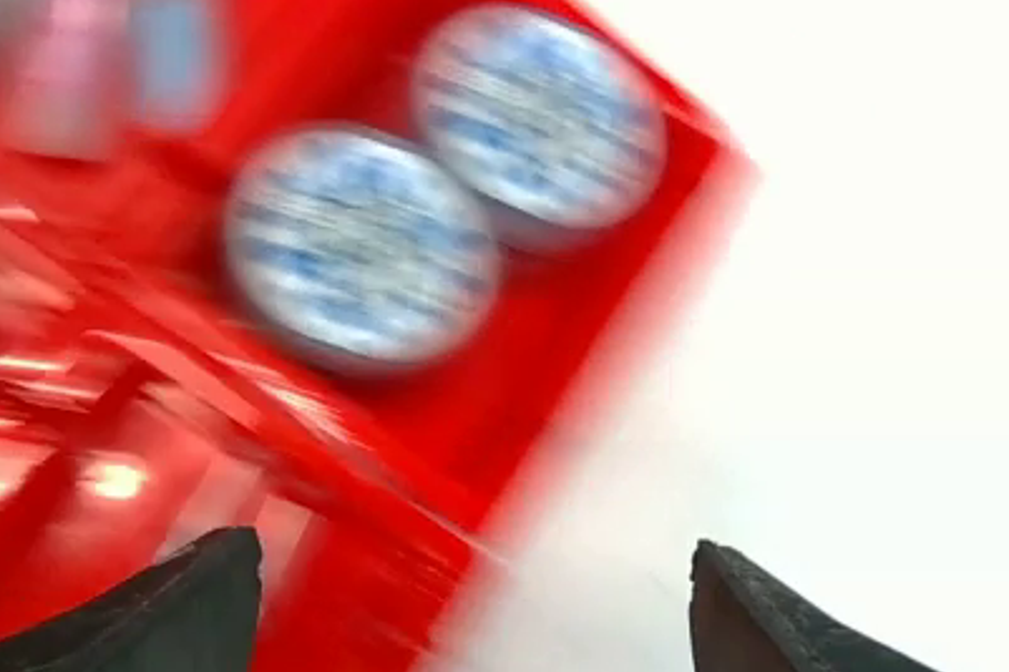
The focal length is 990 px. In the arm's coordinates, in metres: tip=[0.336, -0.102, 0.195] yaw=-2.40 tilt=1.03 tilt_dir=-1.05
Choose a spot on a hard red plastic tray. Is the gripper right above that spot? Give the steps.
Hard red plastic tray: pixel (86, 315)
Spot straight below the gripper: (302, 556)
Offset right in the image ≈ -0.063 m
Offset up in the image ≈ 0.056 m
Image right, in the arm's axes = (cos(yaw), sin(yaw)) = (cos(-2.40), sin(-2.40)) = (-0.737, -0.675)
Image up, in the arm's axes = (-sin(yaw), cos(yaw)) = (0.675, -0.737)
Move = offset right * image right + offset up * image up = -0.063 * (-0.737, -0.675) + 0.056 * (0.675, -0.737) = (0.084, 0.001) m
New position = tip + move = (0.336, -0.102) + (0.084, 0.001) = (0.420, -0.101) m
Distance to move = sqrt(0.084^2 + 0.001^2) = 0.084 m
Lined up (within 0.02 m)? 0.084 >= 0.02, so no
